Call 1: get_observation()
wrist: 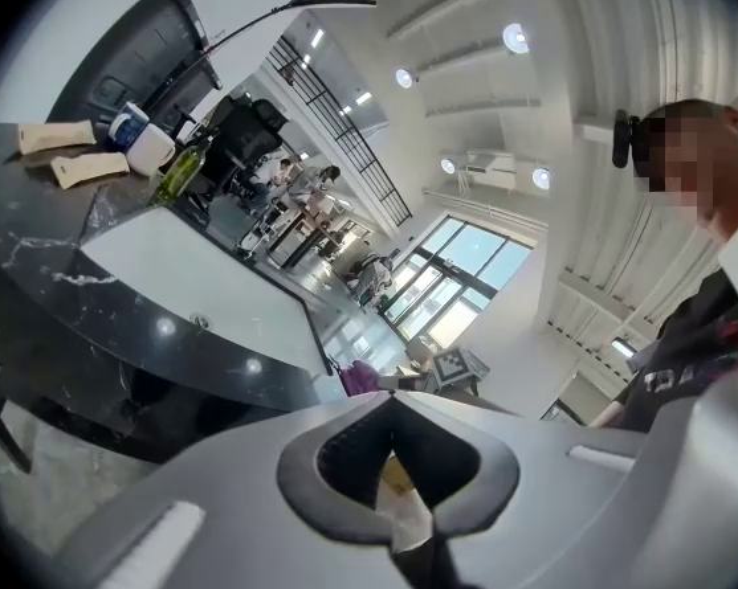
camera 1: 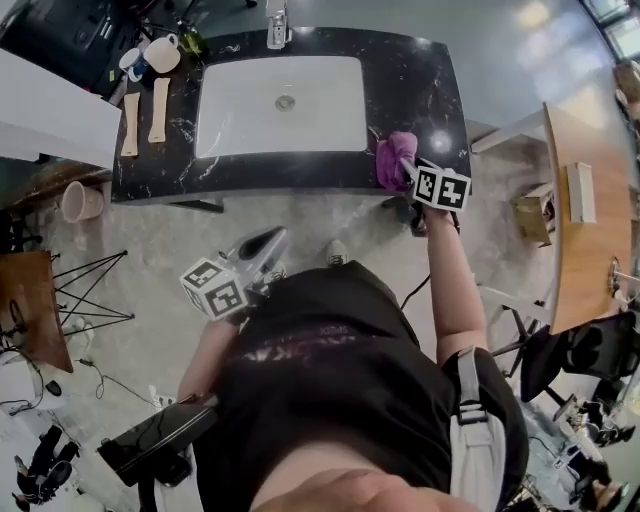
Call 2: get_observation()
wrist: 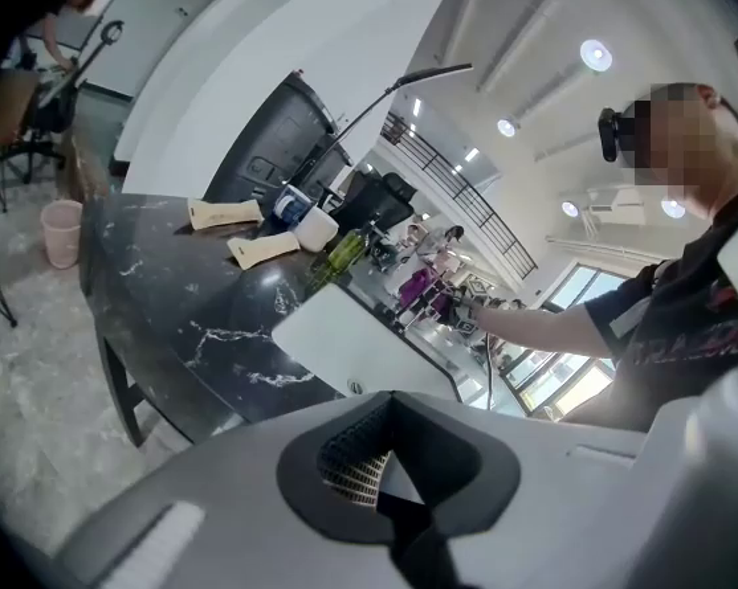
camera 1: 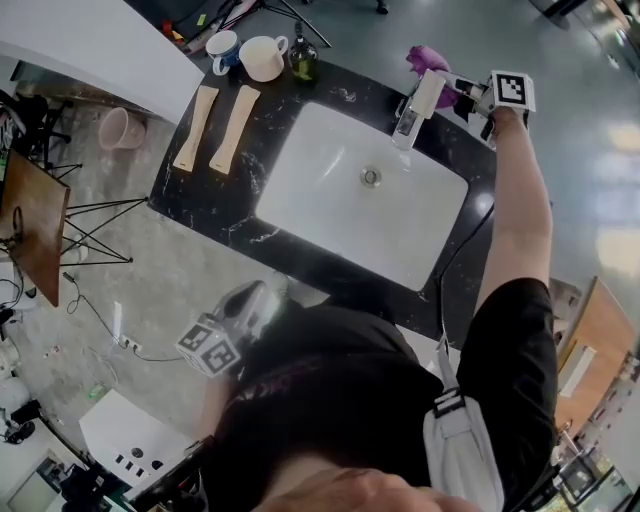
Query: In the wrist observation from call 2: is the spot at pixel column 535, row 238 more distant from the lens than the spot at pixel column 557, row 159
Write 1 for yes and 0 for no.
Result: 1
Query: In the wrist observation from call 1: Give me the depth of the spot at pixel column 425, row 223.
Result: 5.91 m
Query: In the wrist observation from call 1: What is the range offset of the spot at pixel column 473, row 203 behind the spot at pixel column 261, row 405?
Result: 4.52 m
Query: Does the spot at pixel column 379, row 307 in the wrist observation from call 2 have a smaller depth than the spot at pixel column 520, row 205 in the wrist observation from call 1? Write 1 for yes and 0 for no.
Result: 1
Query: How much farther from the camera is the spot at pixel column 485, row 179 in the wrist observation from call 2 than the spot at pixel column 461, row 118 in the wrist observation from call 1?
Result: 0.90 m
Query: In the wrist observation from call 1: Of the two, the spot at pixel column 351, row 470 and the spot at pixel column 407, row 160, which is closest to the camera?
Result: The spot at pixel column 351, row 470
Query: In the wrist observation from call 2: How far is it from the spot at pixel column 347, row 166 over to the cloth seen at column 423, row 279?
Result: 1.99 m
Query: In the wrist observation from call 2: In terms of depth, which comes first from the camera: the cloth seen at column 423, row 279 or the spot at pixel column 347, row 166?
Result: The cloth seen at column 423, row 279
